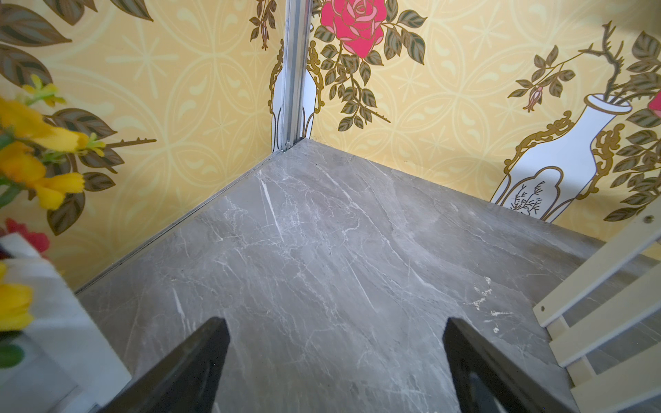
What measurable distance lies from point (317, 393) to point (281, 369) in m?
0.03

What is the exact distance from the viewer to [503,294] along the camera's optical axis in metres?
0.28

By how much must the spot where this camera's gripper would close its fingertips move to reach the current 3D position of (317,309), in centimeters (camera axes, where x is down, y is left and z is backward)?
(4.9, 1.4, -12.9)

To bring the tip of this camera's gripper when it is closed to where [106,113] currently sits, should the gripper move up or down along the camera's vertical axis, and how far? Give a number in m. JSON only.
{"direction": "up", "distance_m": 0.127}

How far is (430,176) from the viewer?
1.705 ft

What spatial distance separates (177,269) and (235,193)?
0.425ft

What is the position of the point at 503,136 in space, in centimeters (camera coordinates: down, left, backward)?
(-11.4, -32.7, -43.9)

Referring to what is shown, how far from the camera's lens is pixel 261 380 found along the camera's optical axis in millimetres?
173

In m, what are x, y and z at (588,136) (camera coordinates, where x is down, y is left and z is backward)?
(-0.104, -0.447, -0.400)

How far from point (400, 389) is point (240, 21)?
0.45m

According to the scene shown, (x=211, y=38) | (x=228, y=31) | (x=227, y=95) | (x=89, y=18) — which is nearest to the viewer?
(x=89, y=18)

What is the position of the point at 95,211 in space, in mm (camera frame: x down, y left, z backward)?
(10, 239, -232)

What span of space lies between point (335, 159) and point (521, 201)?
1.307 ft

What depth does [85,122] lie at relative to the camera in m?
0.20

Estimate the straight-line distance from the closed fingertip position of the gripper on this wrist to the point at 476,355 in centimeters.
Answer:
5.1

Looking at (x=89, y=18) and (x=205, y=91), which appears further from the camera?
(x=205, y=91)

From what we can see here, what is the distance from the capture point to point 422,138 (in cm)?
48.7

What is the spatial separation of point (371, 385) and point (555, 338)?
211mm

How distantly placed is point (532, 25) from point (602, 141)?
0.23 m

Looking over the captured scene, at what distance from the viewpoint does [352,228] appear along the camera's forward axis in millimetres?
326

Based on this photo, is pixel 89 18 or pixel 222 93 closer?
pixel 89 18

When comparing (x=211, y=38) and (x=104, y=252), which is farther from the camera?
(x=211, y=38)

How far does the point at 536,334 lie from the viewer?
0.810ft

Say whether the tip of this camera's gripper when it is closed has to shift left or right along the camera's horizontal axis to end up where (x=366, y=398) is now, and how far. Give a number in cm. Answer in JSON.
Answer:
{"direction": "right", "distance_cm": 2.6}

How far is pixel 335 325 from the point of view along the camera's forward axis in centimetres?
21.5

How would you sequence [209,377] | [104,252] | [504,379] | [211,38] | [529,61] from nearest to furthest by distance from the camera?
[504,379] → [209,377] → [104,252] → [211,38] → [529,61]

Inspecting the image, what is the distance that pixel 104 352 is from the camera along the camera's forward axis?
132 mm
